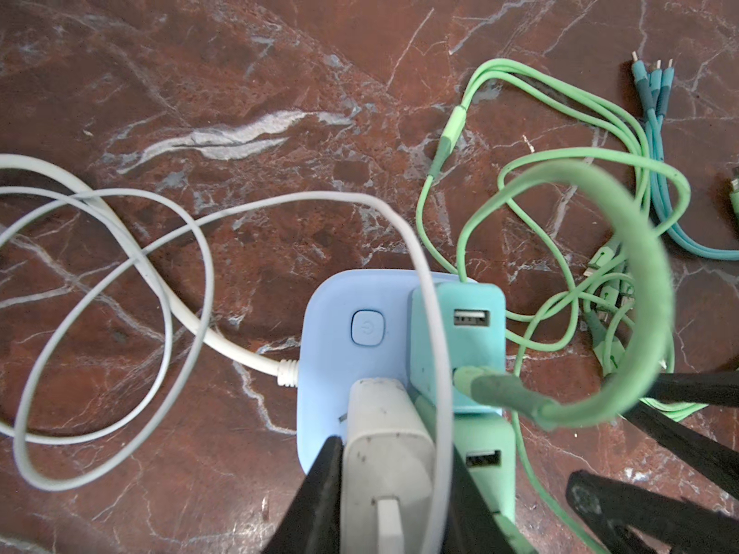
Relative to the camera, the spot at pixel column 547, row 448 sits at a depth of 180 mm.
In camera coordinates, the spot at pixel column 480, row 88 has a depth of 191 mm.
The camera is separated from the spot at pixel column 450, row 60 by 190 mm.
Looking through the camera, the spot at pixel column 385, row 477 is about 71 mm away.
The Euclidean distance from the spot at pixel column 547, row 448 to the spot at pixel column 733, row 321 measures 158 mm.
The spot at pixel column 385, row 477 lies at a distance from the spot at pixel column 450, row 60 of about 212 mm.
